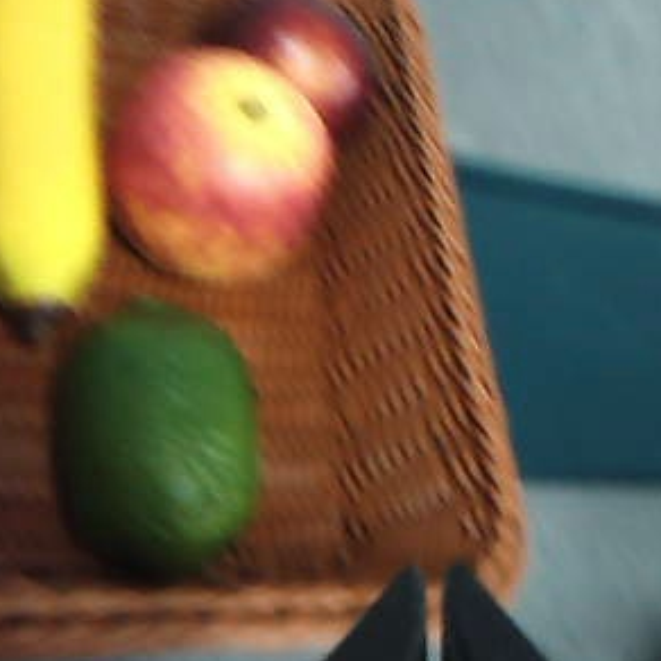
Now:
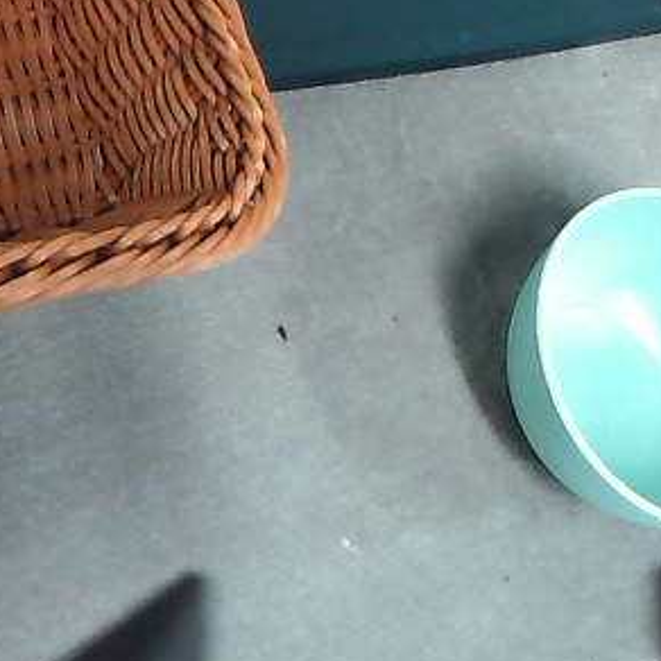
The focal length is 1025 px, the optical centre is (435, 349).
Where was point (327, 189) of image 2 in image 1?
[529, 582]
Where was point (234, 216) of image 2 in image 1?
hidden
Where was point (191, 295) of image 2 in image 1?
out of view
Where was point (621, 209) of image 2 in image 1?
out of view
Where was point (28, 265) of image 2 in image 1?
[295, 613]
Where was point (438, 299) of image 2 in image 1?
out of view
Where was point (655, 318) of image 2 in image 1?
out of view
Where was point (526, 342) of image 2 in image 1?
out of view
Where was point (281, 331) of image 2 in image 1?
out of view
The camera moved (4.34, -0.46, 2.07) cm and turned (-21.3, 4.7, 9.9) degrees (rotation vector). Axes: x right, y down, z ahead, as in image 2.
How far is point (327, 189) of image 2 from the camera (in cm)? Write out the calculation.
Match in image 1: (529, 582)
Lens distortion: small
Corrected for the turn = (529, 582) rotated by (21.3, -4.7, -9.9) degrees = (449, 185)
Disparity in x = 449 - 327 = 122 px
Pixels from centre = 449 - 435 = 14 px
Depth = (focal length * move right - pixels from centre * move ahead) / disparity = (1025 * 4.34 - 14 * 2.07) / 122 = (4448.5 - 28.98) / 122 = 4419.52 / 122 = 36.2 cm
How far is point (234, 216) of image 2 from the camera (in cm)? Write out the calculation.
Match in image 1: hidden, so can't triangulate
Depth ≈ 27.6 cm
